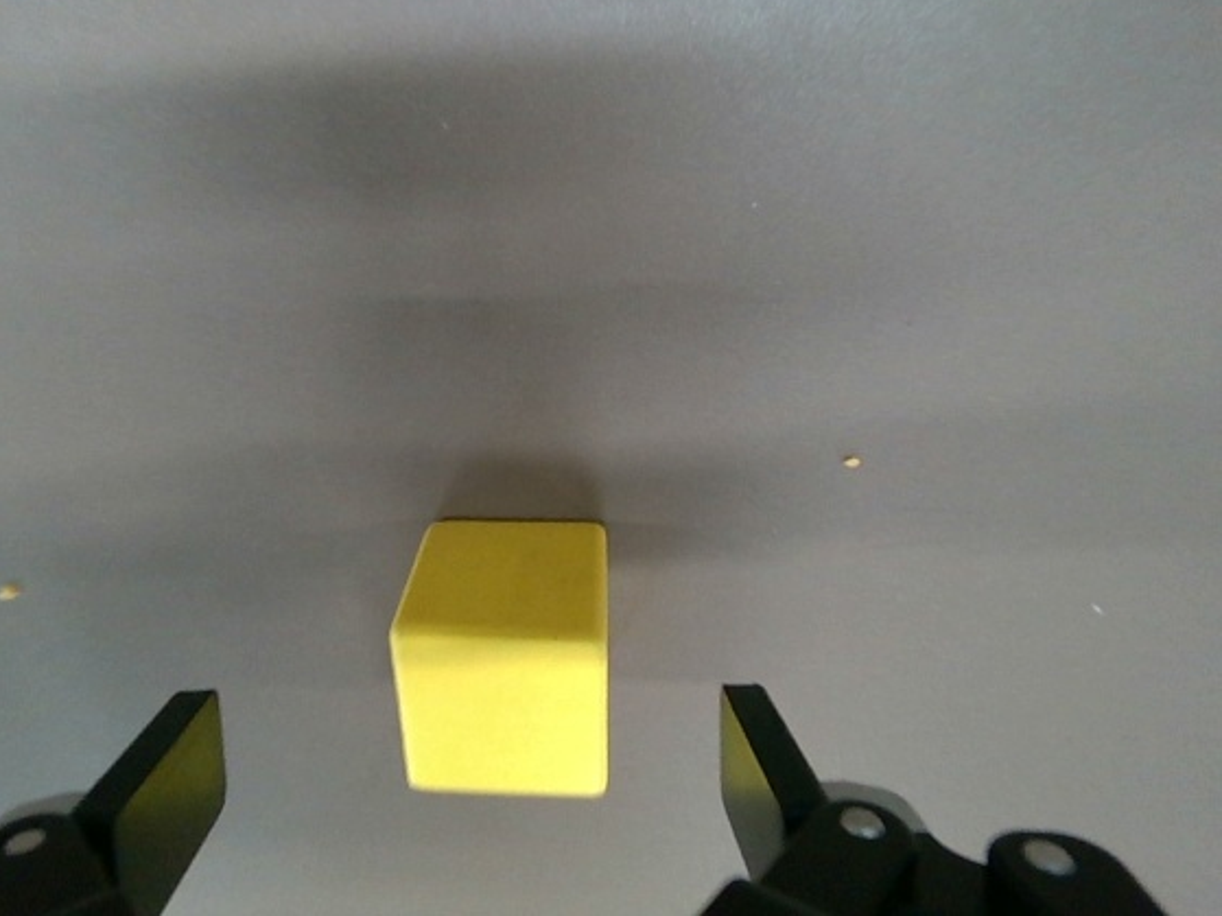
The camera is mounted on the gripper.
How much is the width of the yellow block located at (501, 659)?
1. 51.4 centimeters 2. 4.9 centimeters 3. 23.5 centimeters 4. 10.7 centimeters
2. 4.9 centimeters
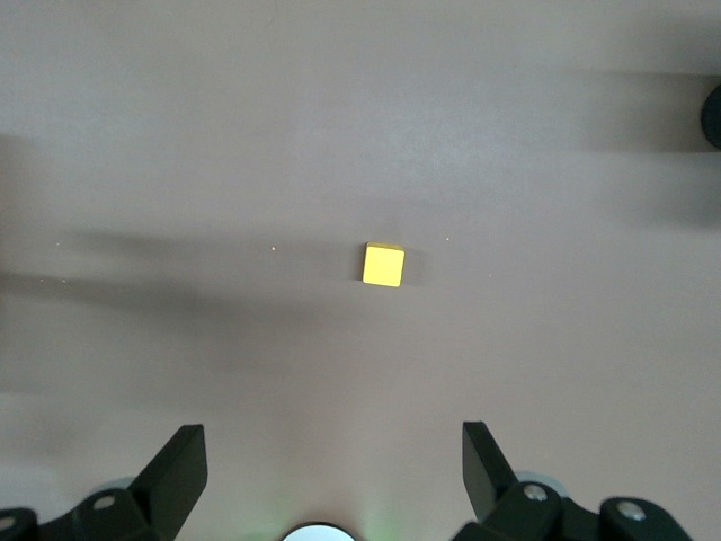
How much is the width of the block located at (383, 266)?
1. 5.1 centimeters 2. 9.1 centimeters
1. 5.1 centimeters
